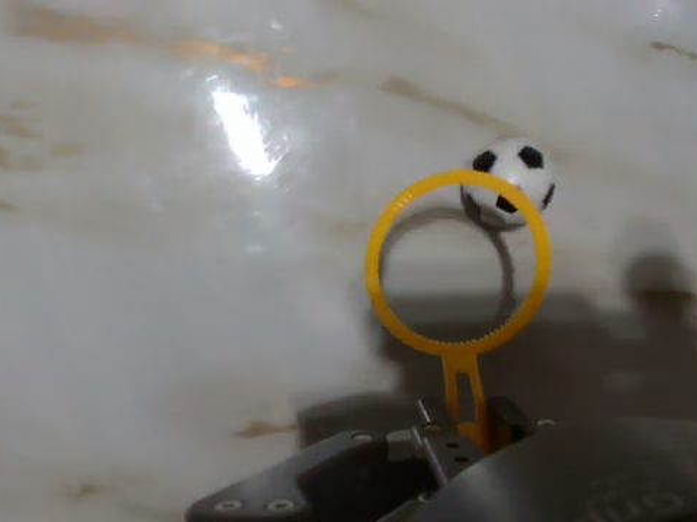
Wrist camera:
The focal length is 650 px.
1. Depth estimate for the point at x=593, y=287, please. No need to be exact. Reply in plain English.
The camera is separated from the point at x=593, y=287 by 289 mm.
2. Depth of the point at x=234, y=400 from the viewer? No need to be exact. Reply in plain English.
From the look of it, the point at x=234, y=400 is 286 mm from the camera.
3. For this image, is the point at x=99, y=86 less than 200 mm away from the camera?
No
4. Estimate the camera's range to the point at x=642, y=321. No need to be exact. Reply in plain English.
Seen from the camera, the point at x=642, y=321 lies at a depth of 291 mm.
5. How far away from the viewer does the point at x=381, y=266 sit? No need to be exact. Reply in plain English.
From the lens, the point at x=381, y=266 is about 285 mm away.
